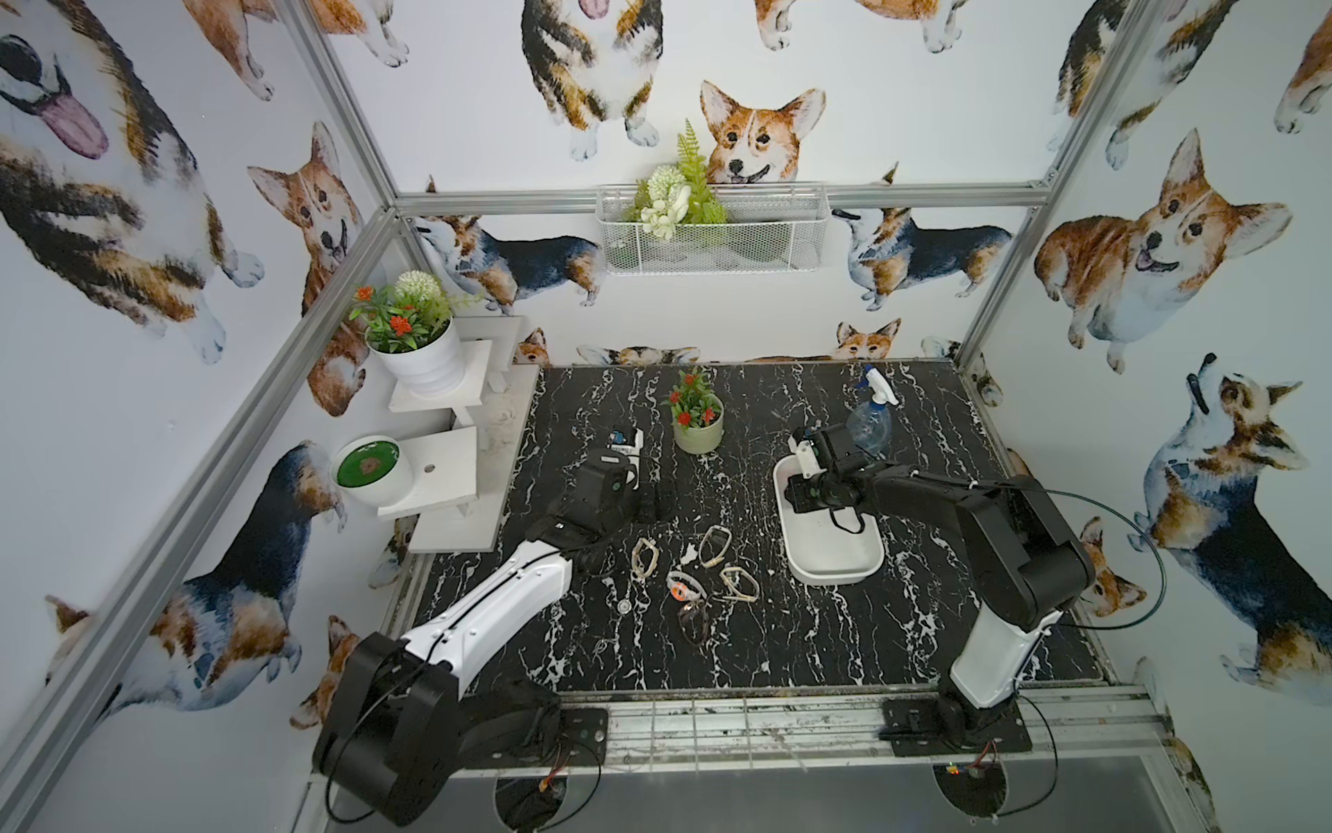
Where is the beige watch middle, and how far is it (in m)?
(714, 545), 0.948 m
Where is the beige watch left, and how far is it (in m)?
(636, 566), 0.915 m
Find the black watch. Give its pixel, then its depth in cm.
(694, 617), 86.7 cm
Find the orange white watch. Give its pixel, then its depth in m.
(682, 588), 0.868 m
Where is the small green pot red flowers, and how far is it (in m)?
(697, 411), 1.002 m
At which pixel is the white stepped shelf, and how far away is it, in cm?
(489, 346), 95.9 cm
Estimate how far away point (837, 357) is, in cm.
128.2
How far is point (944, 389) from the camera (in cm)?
120.2
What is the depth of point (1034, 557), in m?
0.50
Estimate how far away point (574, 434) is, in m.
1.12
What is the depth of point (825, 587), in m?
0.90
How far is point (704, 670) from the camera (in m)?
0.82
